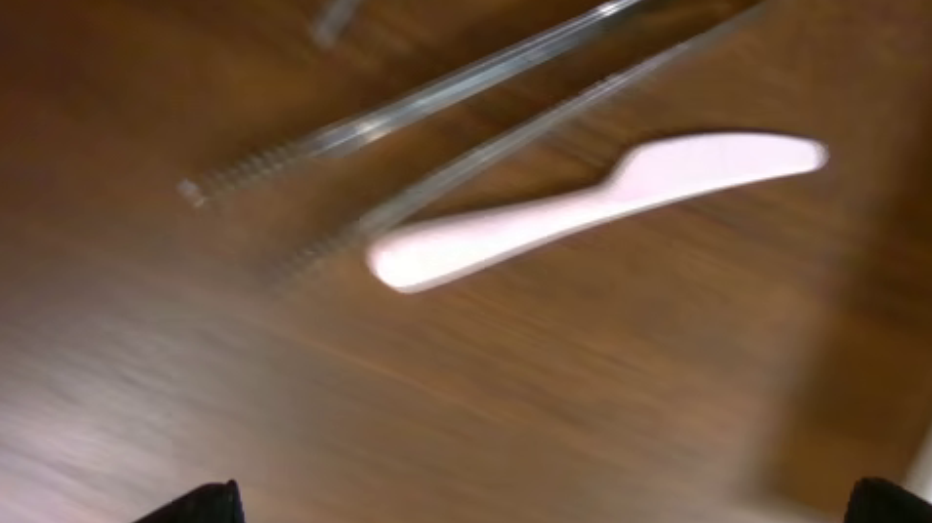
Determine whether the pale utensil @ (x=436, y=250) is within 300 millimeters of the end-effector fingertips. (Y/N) Y
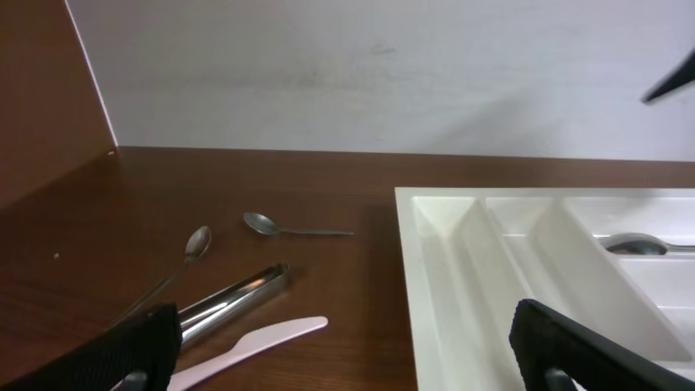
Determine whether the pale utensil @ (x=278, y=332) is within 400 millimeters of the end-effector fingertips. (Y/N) Y
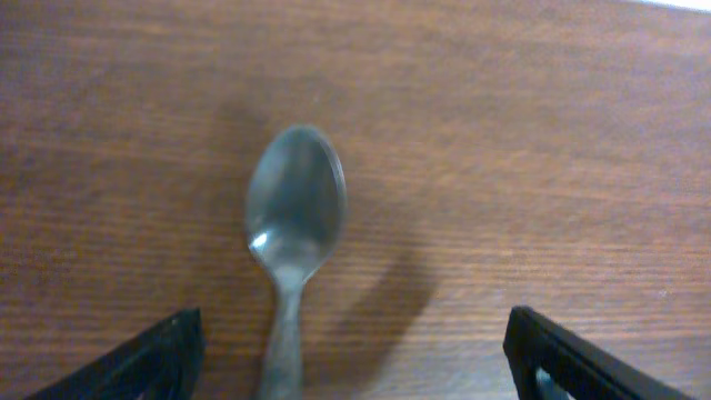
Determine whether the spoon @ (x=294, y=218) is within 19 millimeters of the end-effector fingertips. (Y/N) N
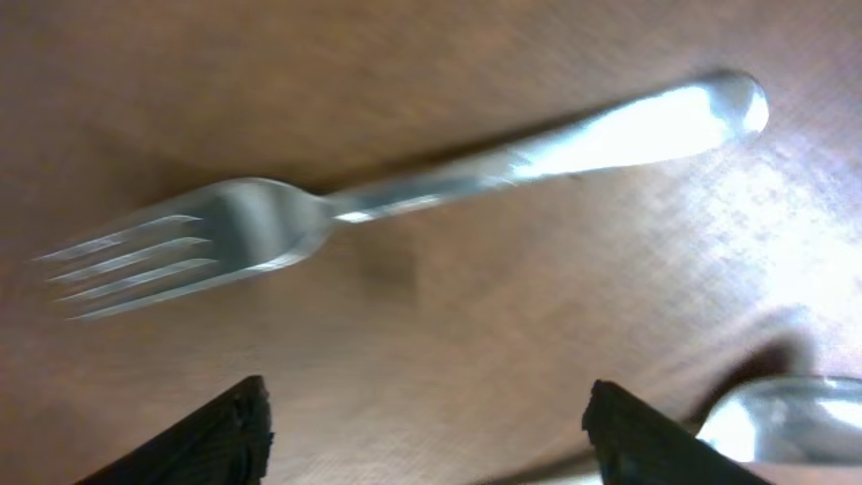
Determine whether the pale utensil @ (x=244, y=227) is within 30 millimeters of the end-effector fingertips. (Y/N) N
